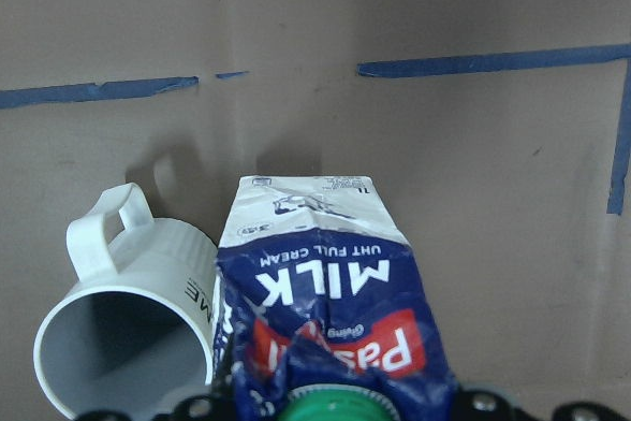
can u tell if the cup is left or right of gripper
Reply in plain English.
I'd say left.

How far past the fingertips, in the pointing direction, is the cup? I need it in mm. No need to be exact. Reply in plain English.
That'd be 136 millimetres.

Figure out the distance from the fingertips to the green cap. I need it in mm. No need to be exact. Reply in plain English.
It's 43 millimetres.

